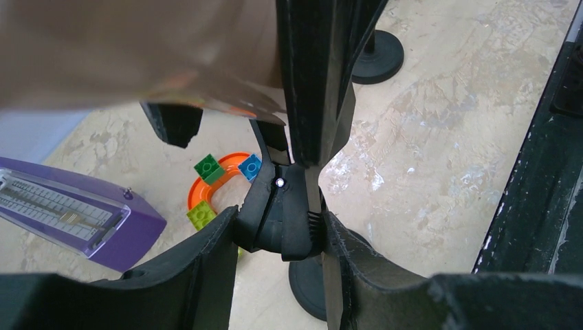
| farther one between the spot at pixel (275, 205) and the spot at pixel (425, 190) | The spot at pixel (425, 190) |
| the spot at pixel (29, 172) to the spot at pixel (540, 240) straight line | 56 centimetres |
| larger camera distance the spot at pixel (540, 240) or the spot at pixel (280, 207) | The spot at pixel (540, 240) |
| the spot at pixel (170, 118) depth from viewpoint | 8 centimetres |
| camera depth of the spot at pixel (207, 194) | 43 centimetres |
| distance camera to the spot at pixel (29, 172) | 30 centimetres |
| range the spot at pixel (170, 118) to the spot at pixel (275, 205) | 6 centimetres |
